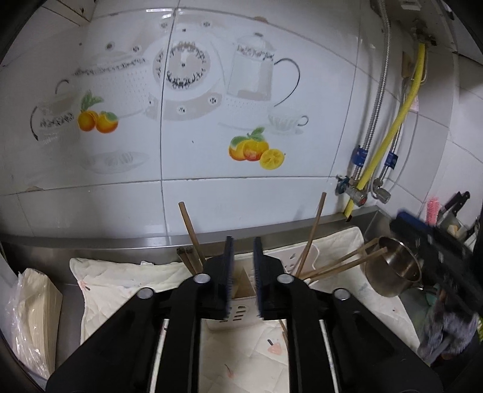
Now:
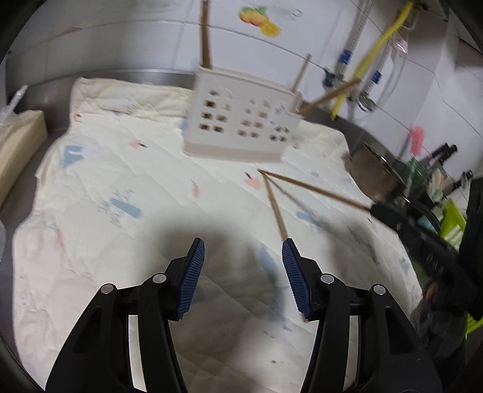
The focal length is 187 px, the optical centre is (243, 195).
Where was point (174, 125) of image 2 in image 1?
hidden
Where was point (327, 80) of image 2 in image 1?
[340, 187]
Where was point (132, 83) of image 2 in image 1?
[130, 264]
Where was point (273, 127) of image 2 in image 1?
hidden
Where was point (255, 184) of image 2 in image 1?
[277, 350]
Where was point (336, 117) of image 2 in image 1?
[349, 217]
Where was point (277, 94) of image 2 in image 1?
hidden
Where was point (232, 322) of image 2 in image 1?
out of view
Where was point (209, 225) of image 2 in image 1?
out of view
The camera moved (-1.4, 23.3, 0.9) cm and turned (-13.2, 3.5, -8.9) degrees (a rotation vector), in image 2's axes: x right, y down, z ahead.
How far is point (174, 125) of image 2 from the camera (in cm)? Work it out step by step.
Match in image 1: hidden, so can't triangulate
Depth by eye ≈ 33.4 cm
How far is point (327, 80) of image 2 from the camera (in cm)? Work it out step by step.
Match in image 1: (340, 187)
Lens distortion: too large to triangulate
Depth by eye ≈ 39.1 cm
